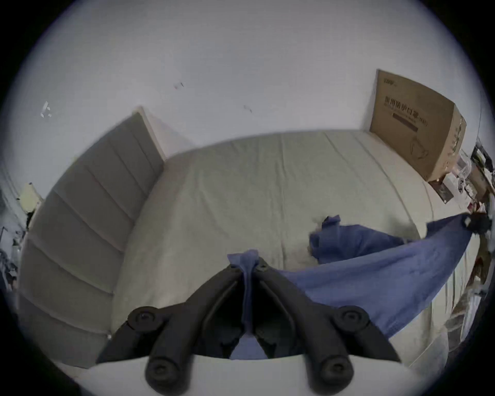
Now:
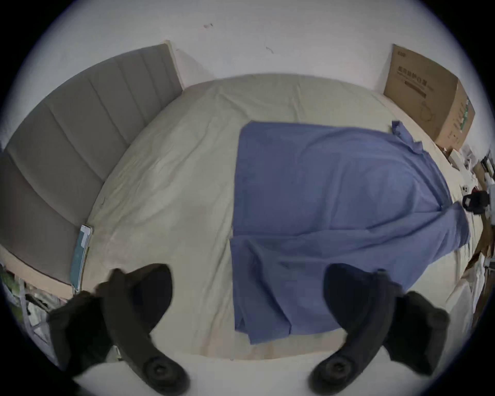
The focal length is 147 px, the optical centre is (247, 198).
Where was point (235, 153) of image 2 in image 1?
hidden
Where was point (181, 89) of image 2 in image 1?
[163, 162]
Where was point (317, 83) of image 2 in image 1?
[300, 148]
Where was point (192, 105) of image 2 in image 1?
[173, 207]
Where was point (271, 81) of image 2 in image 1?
[251, 156]
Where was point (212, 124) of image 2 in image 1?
[195, 253]
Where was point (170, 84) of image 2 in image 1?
[150, 162]
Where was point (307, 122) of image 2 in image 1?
[286, 249]
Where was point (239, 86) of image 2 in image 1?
[218, 170]
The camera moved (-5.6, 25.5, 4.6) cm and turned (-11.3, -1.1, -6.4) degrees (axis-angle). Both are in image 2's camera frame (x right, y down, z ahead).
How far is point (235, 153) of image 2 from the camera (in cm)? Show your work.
In image 1: hidden, so can't triangulate
Estimated depth ≈ 27.0 cm
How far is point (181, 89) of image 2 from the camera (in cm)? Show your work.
In image 1: (163, 162)
Lens distortion: too large to triangulate
Estimated depth ≈ 69.8 cm
